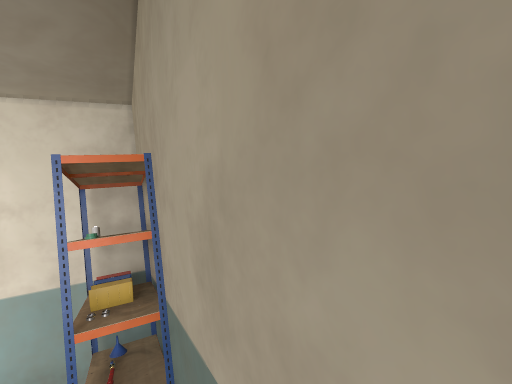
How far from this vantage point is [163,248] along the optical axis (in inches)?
52.41

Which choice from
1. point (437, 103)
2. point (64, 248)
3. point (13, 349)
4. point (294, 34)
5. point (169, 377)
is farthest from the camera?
point (13, 349)

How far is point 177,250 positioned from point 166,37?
715 mm

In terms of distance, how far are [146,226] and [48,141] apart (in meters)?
1.127

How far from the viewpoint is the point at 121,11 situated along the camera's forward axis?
147.9 centimetres

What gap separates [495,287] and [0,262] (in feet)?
9.378

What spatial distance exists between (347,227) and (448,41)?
5.56 inches

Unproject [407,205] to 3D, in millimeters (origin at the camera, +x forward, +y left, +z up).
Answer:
(177, -101, -9)

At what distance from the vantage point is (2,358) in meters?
1.971

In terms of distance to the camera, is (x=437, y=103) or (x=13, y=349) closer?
(x=437, y=103)

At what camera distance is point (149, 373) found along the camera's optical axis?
159.6 cm

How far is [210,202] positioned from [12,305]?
2447 millimetres

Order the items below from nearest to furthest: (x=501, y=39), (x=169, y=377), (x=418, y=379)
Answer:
(x=501, y=39)
(x=418, y=379)
(x=169, y=377)

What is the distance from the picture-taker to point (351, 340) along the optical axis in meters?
0.233

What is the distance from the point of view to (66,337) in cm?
121.0

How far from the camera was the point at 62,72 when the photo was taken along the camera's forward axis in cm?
195.2

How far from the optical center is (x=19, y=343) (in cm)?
202.3

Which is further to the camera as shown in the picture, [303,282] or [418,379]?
[303,282]

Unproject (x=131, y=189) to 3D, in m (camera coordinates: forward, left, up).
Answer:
(2.506, 1.175, 0.024)

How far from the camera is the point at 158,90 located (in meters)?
1.063

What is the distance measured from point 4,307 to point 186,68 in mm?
2499

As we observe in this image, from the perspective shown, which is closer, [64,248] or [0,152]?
[64,248]

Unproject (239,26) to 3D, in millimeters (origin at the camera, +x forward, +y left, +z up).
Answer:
(376, 23, 234)
